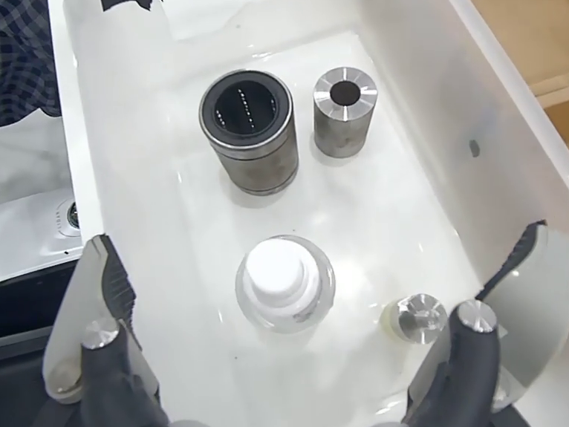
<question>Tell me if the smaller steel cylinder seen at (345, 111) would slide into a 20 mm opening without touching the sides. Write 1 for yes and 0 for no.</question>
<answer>0</answer>
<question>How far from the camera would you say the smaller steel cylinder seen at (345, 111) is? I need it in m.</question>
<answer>0.208 m</answer>
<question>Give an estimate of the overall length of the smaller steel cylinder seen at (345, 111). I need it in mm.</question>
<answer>59 mm</answer>
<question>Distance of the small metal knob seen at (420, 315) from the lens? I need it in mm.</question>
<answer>174 mm</answer>
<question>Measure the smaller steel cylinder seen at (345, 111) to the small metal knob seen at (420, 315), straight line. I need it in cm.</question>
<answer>12.1 cm</answer>
